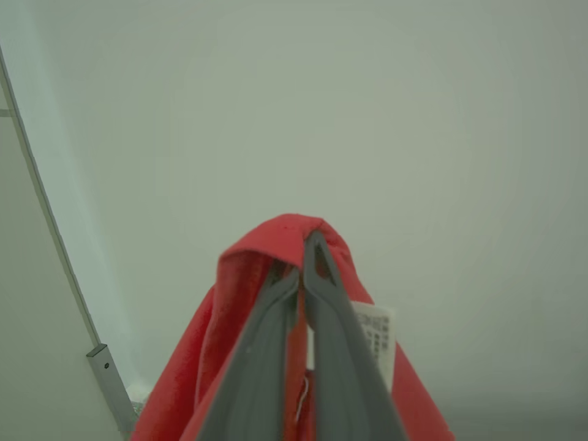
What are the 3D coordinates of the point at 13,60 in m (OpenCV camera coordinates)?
(-0.557, -0.318, 0.579)

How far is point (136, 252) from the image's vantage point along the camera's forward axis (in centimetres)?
68.5

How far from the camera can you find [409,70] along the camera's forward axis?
433 mm

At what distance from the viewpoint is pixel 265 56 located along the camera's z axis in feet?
1.63

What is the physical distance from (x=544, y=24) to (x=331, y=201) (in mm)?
365

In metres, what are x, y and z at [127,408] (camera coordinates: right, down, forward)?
(-0.424, 0.479, 0.723)

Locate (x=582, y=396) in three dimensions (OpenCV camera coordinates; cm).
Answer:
(45.6, 27.8, 43.0)

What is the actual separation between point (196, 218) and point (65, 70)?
442 millimetres

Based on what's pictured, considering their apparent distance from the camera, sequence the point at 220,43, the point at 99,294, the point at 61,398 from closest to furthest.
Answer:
the point at 220,43 < the point at 61,398 < the point at 99,294

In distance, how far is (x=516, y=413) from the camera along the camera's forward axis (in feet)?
1.54

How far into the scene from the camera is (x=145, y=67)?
576 mm

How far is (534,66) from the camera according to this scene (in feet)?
1.25

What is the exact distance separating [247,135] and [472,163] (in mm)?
363

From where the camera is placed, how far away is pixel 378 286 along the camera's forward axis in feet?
1.68

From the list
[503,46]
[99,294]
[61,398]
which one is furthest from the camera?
[99,294]

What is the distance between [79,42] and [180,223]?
16.88 inches

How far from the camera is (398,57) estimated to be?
0.43 meters

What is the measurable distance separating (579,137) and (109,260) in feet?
3.00

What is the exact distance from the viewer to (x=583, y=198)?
1.277ft

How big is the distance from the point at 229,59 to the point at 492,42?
1.292 ft

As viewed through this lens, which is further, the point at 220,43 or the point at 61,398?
the point at 61,398

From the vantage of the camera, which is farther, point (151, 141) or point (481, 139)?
point (151, 141)

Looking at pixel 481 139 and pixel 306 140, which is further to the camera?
pixel 306 140
